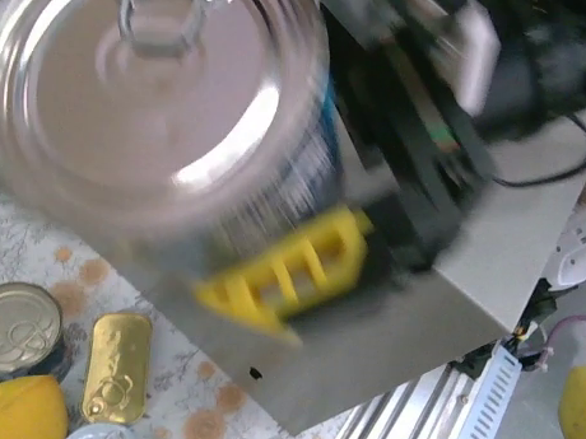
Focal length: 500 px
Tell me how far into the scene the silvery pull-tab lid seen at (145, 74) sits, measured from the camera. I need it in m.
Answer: 0.128
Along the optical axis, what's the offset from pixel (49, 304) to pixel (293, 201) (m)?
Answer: -0.271
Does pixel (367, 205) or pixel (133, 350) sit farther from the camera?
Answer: pixel (133, 350)
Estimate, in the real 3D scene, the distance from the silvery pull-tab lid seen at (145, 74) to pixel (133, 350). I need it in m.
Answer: 0.390
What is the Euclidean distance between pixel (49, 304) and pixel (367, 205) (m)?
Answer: 0.357
